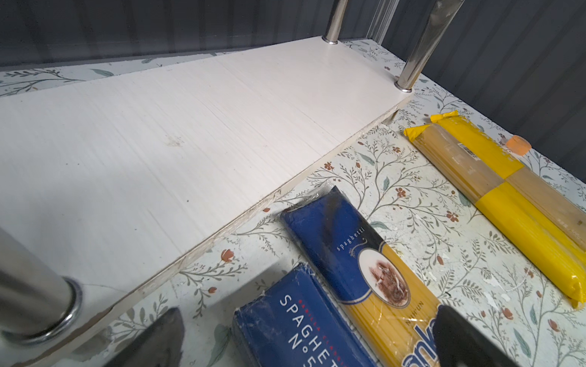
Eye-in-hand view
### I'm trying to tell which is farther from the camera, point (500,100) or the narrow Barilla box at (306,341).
point (500,100)

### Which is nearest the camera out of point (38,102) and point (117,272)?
point (117,272)

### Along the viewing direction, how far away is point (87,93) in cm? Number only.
24.1

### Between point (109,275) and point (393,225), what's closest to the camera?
point (109,275)

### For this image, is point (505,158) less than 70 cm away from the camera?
Yes

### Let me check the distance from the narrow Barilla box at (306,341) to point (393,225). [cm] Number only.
18.0

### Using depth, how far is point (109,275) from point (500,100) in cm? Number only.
77.1

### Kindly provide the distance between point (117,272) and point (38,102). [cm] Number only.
16.8

